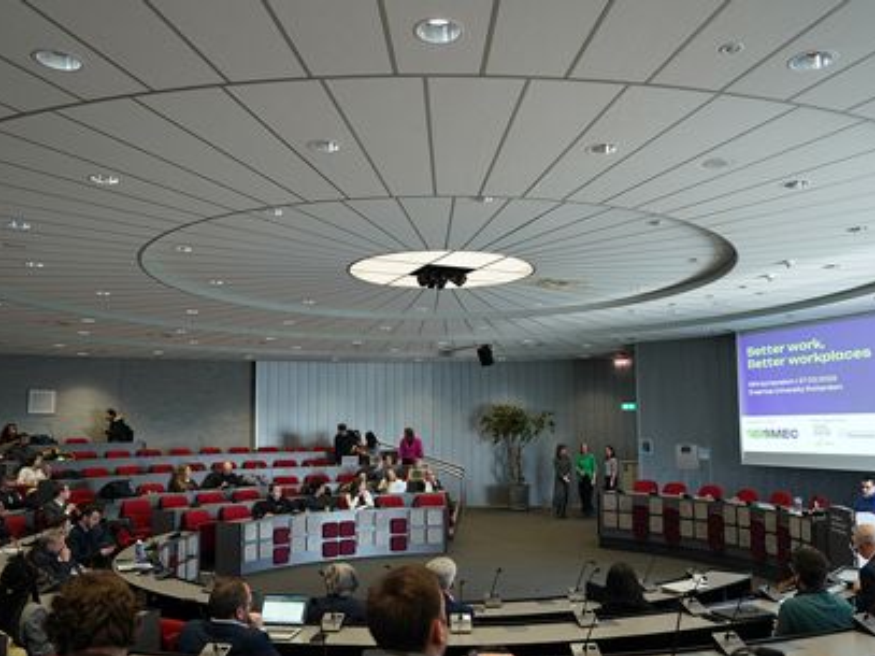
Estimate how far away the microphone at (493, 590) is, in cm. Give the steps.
Edges: (495, 568), (492, 608)
True size parallel to the image plane ≈ 29.8 cm
Size in the image = √((495 - 492)² + (608 - 568)²) = 40 px
Focal length ≈ 680 px
Distance from the camera = focal length × true size / size in the image = 680 × 29.8 / 40 = 506.6 cm
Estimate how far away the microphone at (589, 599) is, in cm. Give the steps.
Edges: (590, 565), (586, 626)
True size parallel to the image plane ≈ 40.6 cm
Size in the image = √((590 - 586)² + (626 - 565)²) = 61 px
Distance from the camera = focal length × true size / size in the image = 680 × 40.6 / 61 = 452.6 cm
